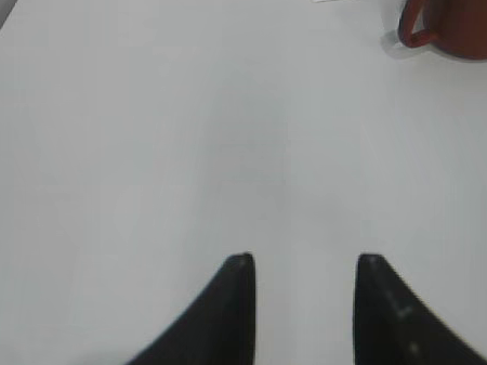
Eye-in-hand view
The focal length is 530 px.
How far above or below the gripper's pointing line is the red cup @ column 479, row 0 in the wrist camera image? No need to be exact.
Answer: Up 0.03 m
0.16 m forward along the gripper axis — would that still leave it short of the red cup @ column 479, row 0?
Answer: Yep
